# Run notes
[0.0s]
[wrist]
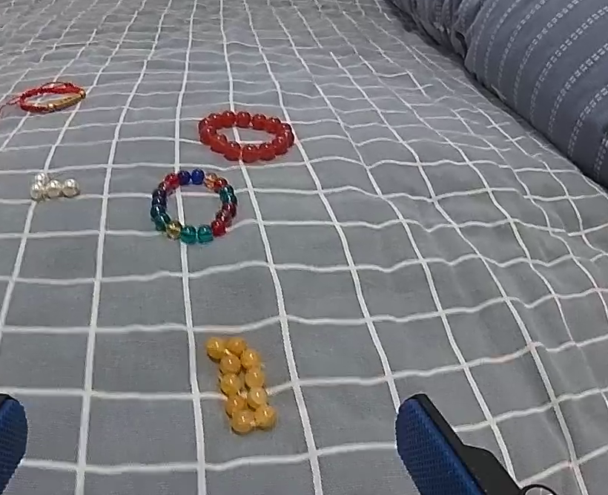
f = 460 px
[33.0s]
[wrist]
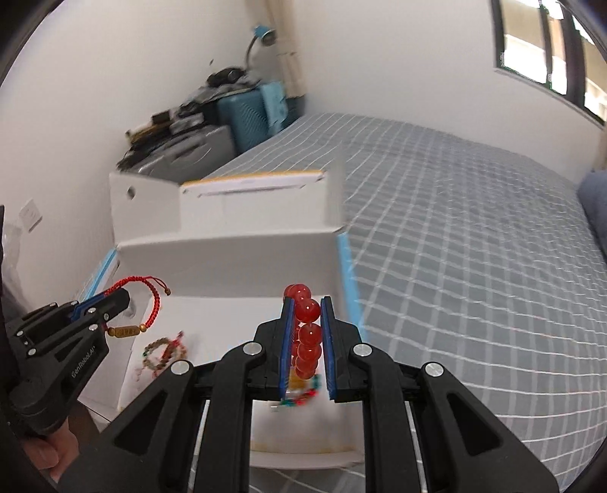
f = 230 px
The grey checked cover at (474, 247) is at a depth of 40.3 centimetres.
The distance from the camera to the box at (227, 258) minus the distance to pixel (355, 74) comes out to -61.1 centimetres.
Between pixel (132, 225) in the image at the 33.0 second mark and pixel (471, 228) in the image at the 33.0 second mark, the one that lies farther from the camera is pixel (471, 228) in the image at the 33.0 second mark.
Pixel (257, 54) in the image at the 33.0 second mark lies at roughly 95.3 centimetres from the camera.
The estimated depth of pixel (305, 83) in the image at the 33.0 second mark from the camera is 104.4 centimetres.
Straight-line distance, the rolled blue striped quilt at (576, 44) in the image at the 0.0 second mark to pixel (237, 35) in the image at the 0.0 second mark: 46.2 centimetres.
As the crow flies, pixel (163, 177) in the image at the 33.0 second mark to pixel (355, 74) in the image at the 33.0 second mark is 97.1 centimetres.
